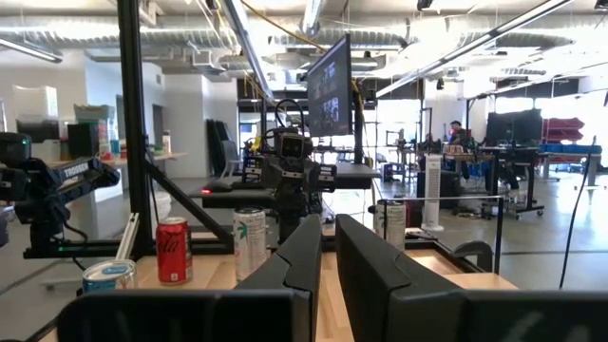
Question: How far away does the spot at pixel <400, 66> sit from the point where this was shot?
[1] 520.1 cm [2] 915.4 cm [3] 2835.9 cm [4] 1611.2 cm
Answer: 1

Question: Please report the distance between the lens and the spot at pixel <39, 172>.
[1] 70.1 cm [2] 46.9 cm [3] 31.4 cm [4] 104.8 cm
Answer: 1

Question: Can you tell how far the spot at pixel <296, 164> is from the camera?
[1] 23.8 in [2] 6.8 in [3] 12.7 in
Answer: 1

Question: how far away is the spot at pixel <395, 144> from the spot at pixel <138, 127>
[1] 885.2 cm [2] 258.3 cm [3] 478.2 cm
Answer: 3

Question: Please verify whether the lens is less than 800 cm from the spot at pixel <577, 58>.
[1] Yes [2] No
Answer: 1

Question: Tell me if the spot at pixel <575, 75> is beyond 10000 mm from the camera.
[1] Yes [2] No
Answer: 2

